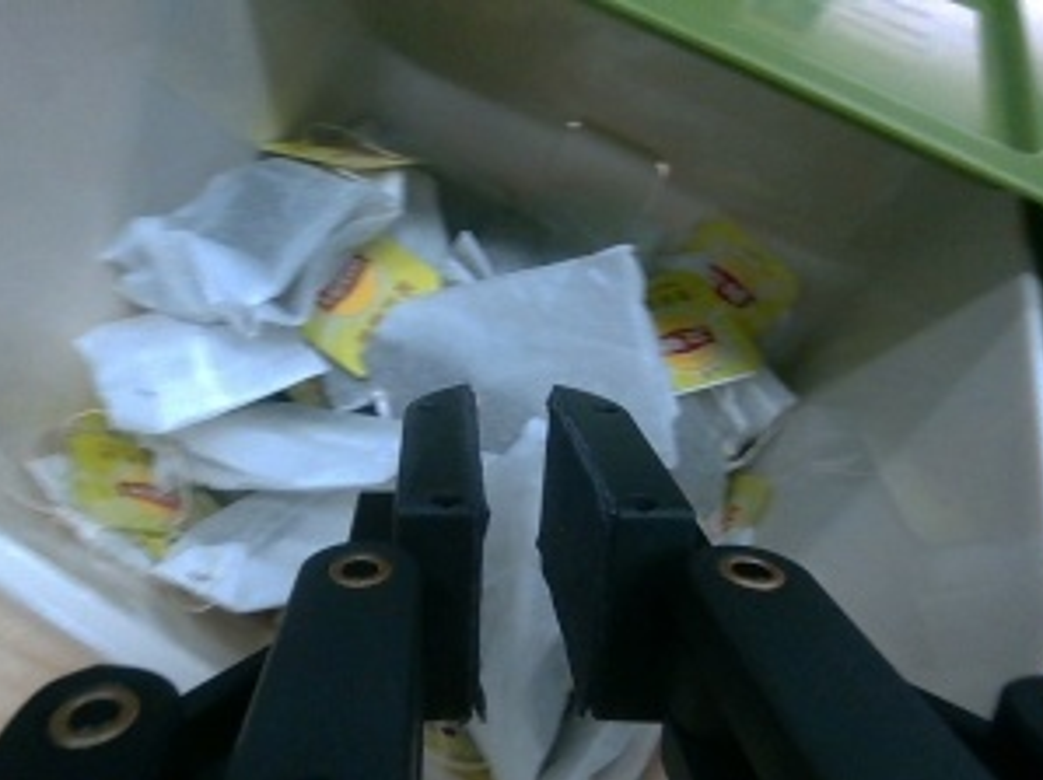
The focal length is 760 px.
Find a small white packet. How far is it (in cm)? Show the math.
Location: (180, 372)
Opposite edges: (96, 390), (282, 329)
Span in the image = sqrt((282 - 96)^2 + (390 - 329)^2) = 196 px
Real span ≈ 3.5 cm
Depth = focal length * real span / span in the image = 760 * 3.5 / 196 = 13.6 cm
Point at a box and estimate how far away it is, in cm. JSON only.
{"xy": [54, 113], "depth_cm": 11.1}
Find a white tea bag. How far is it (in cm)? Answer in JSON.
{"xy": [519, 334], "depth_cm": 14.6}
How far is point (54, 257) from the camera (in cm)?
12.6
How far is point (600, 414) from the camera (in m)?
0.10
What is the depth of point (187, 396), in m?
0.14
